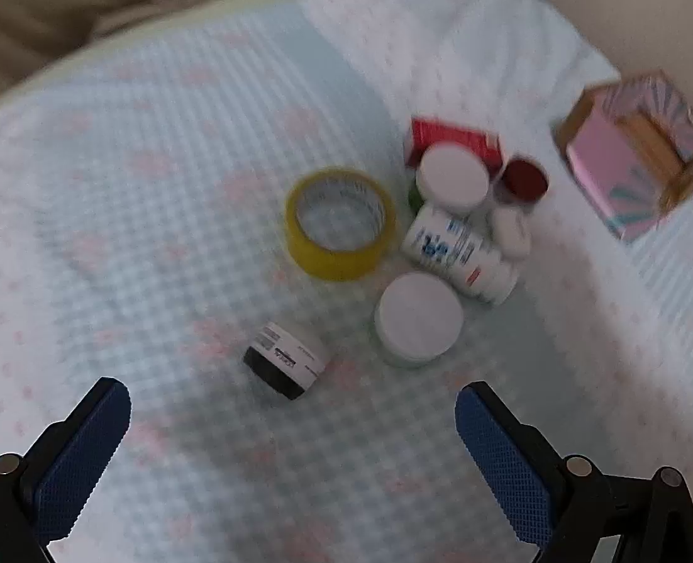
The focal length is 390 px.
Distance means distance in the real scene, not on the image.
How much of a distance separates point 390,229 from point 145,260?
21.8cm

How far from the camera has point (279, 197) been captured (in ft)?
1.17

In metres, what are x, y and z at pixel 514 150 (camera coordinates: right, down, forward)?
(0.206, -0.155, 0.418)

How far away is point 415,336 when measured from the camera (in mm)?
280

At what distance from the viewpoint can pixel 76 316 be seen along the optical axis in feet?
0.93

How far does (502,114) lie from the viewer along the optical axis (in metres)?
0.44

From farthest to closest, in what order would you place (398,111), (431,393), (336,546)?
(398,111)
(431,393)
(336,546)

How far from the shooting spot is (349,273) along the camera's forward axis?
32.2cm

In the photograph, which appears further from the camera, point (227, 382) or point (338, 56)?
point (338, 56)

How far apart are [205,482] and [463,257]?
27.2 cm

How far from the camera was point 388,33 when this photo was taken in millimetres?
487

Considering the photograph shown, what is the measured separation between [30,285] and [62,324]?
0.215 ft

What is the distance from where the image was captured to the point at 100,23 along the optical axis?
1.566 ft

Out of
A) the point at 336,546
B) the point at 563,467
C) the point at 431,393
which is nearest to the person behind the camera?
the point at 563,467

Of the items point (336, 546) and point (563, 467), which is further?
point (336, 546)

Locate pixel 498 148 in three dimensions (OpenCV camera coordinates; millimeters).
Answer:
(165, -139, 372)

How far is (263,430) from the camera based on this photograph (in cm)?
27.1

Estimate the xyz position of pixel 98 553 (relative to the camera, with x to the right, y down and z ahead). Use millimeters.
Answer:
(-191, 226, 207)

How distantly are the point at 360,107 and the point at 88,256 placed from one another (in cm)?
33.4

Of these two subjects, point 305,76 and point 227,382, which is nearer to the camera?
point 227,382

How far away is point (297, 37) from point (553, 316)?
18.69 inches

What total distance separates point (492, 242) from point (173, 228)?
1.009 ft

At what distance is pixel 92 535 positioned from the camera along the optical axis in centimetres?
21.2
